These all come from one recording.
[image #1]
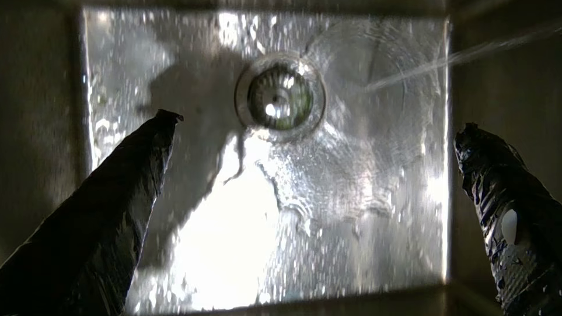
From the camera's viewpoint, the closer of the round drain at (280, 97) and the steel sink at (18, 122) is the steel sink.
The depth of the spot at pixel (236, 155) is forty-eight centimetres.
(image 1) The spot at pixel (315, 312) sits fifty-one centimetres from the camera.
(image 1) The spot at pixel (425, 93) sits fifty-two centimetres from the camera.
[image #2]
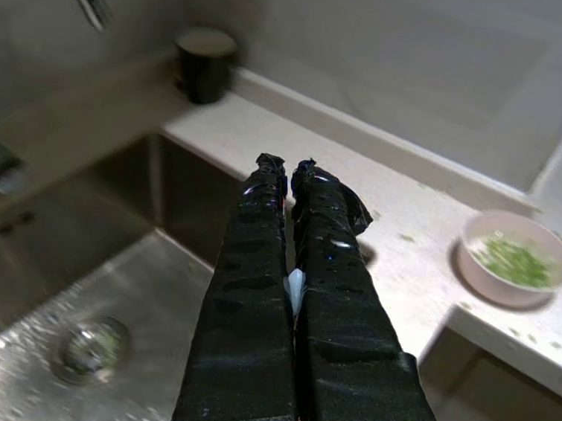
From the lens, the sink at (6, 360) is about sixty-five centimetres away.
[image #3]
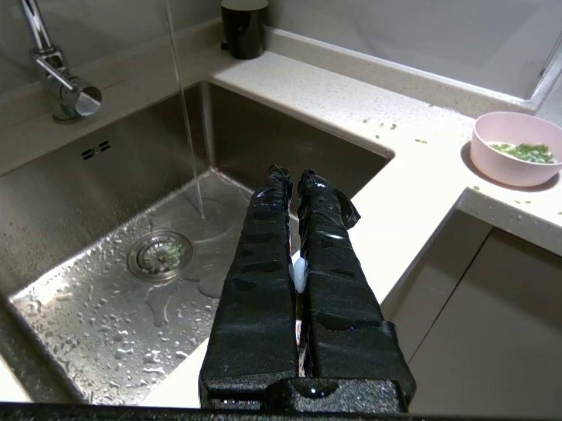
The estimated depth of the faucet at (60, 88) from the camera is fifty-one centimetres.
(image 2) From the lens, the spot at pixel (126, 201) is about seventy-six centimetres away.
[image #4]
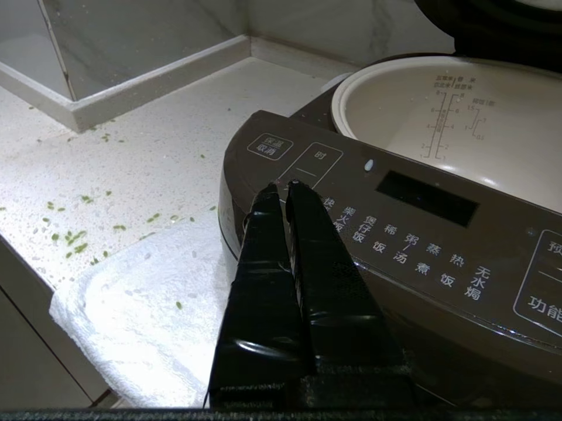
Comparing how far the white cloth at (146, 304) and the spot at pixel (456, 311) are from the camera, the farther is the white cloth at (146, 304).
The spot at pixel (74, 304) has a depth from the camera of thirty-five centimetres.
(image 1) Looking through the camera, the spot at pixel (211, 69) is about forty-seven centimetres away.
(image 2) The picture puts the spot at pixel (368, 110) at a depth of seventy-two centimetres.
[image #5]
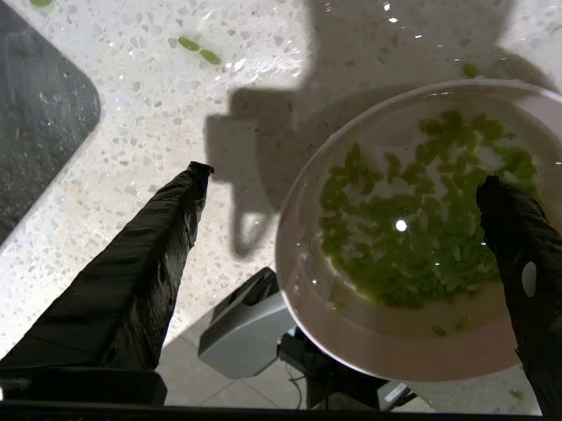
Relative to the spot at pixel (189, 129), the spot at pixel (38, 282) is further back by four centimetres.
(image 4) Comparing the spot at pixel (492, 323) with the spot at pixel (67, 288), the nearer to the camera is the spot at pixel (492, 323).
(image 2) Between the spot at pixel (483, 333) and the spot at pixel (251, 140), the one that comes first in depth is the spot at pixel (483, 333).
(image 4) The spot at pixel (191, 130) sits fifty-nine centimetres from the camera.
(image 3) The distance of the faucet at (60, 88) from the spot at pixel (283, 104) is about thirty-four centimetres.
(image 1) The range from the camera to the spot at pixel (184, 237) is forty-eight centimetres.
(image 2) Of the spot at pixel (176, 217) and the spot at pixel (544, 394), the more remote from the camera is the spot at pixel (176, 217).
